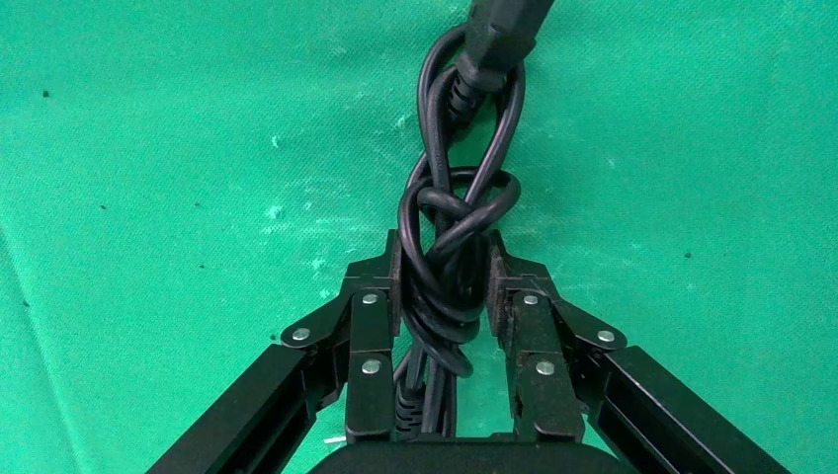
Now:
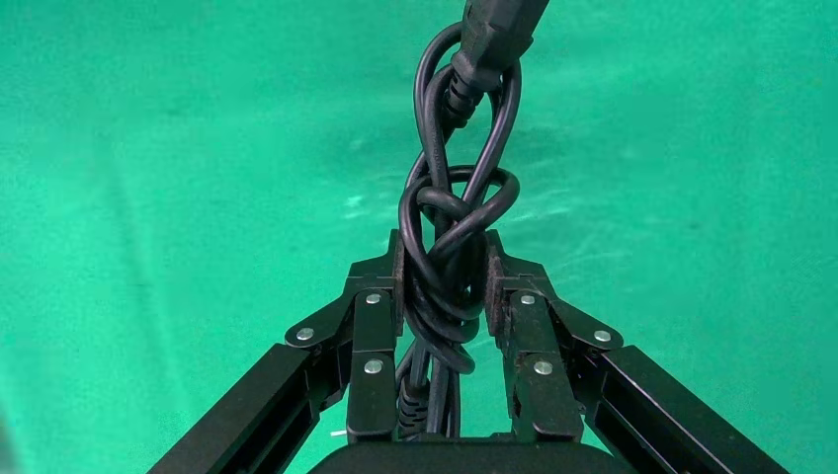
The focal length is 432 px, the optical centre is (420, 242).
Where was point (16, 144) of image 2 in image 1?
out of view
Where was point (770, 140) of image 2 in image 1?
[788, 151]
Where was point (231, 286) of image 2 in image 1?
[130, 311]
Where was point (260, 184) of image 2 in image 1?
[160, 187]
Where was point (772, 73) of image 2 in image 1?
[795, 67]
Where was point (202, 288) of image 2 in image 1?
[94, 312]
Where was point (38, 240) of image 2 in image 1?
out of view
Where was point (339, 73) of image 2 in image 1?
[254, 50]
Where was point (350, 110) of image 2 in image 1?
[269, 97]
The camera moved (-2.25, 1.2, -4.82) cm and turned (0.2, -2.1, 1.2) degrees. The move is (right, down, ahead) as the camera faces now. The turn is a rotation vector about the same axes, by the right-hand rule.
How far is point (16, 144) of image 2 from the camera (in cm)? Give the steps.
In image 1: out of view, so can't triangulate
Estimated depth: about 28.1 cm
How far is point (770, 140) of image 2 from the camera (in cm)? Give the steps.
In image 1: (788, 151)
Lens distortion: small
Corrected for the turn = (788, 151) rotated by (-0.2, 2.1, -1.2) degrees = (814, 142)
Parallax in x = 814 - 770 = 44 px
Pixels from centre = 814 - 420 = 394 px
Depth = (focal length * move right - pixels from centre * move ahead) / parallax = (432 * (-2.25) - 394 * (-4.82)) / 44 = (-972 - (-1899.08)) / 44 = 927.08 / 44 = 21.1 cm
